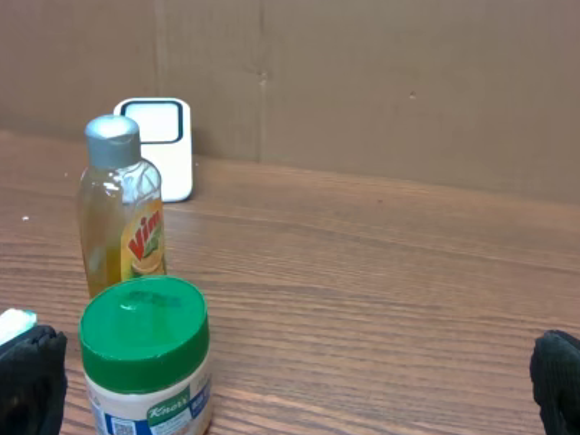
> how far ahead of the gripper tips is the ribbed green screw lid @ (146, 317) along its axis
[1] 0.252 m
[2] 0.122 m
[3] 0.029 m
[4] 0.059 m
[2] 0.122 m
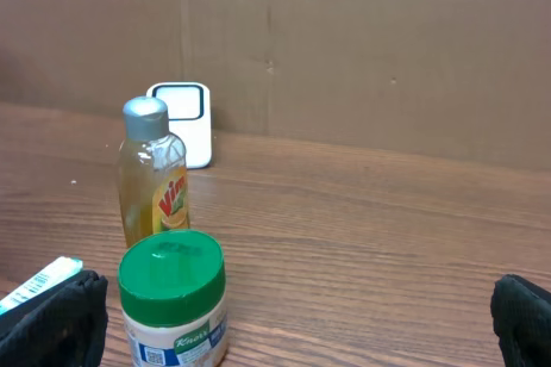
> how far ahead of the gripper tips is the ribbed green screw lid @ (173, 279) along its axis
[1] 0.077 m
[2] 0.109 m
[2] 0.109 m
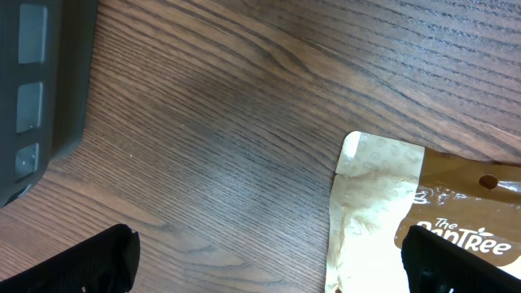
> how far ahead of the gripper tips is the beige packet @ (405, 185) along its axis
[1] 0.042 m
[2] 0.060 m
[2] 0.060 m
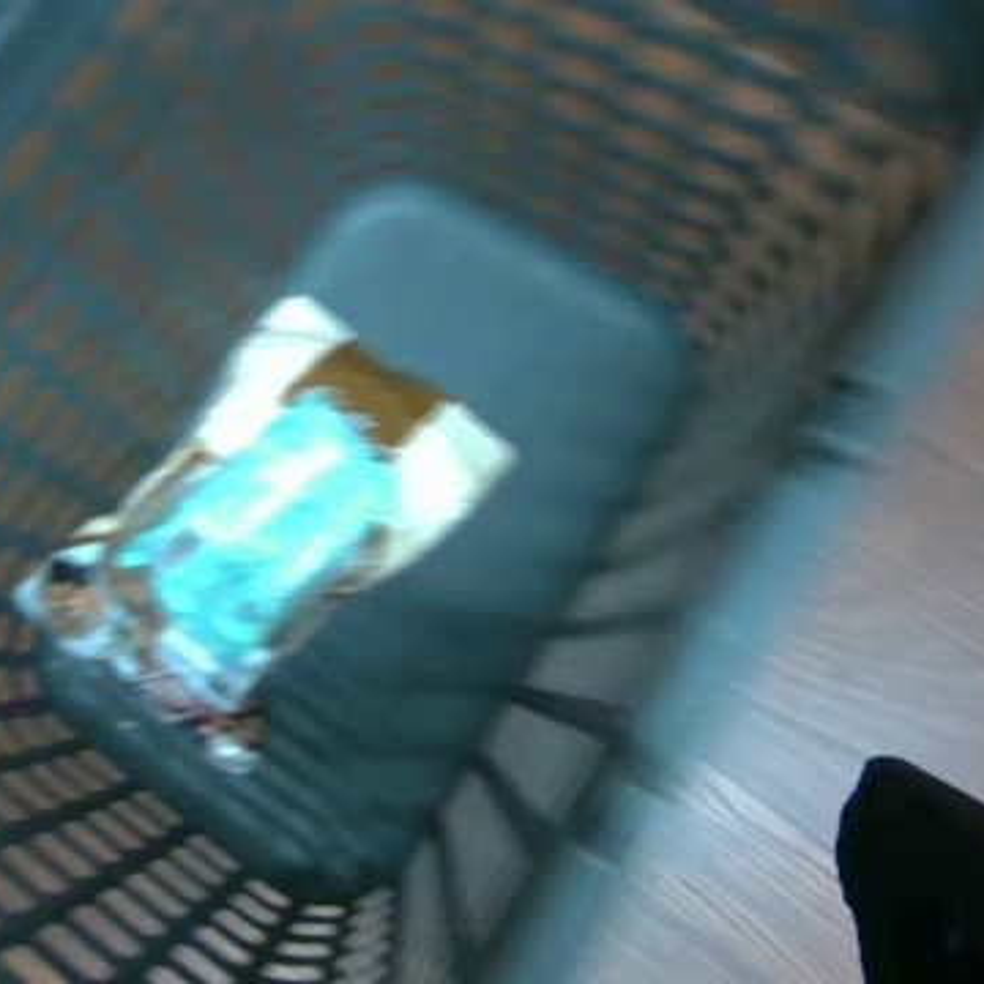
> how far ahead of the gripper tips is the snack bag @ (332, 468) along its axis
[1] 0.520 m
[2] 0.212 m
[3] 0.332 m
[3] 0.332 m
